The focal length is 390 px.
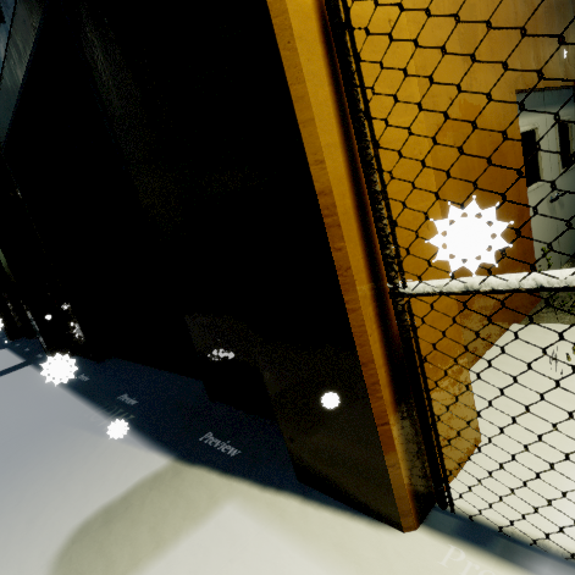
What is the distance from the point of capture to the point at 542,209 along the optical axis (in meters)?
5.51

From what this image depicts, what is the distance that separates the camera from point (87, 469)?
3841 millimetres

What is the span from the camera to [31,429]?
5508 mm

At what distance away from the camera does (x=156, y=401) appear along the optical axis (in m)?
5.15

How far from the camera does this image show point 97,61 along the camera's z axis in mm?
3846

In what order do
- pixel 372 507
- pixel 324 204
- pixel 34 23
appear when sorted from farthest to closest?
pixel 34 23 → pixel 372 507 → pixel 324 204

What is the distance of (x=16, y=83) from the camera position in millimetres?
5725

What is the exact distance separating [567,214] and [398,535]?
6.13m

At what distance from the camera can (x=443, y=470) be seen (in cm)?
210

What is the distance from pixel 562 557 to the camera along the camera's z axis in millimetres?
1753

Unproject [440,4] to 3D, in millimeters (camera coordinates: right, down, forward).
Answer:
(1274, -2343, 3490)

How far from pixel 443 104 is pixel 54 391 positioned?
25.0 ft

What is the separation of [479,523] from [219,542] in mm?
1594

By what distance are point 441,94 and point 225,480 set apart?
3.68 meters

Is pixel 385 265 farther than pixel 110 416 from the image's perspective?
No

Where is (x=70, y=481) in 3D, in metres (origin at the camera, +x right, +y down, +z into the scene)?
(-2.16, 1.94, 3.71)

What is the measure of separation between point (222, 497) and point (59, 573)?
1.19 meters

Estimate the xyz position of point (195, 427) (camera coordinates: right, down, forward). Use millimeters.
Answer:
(-987, 1524, 4081)

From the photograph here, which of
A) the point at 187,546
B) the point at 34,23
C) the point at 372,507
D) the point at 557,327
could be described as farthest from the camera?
the point at 34,23

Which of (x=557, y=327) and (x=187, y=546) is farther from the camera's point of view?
(x=557, y=327)

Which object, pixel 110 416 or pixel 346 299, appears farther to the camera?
pixel 110 416

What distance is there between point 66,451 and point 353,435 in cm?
391

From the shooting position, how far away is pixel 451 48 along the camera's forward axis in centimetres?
359
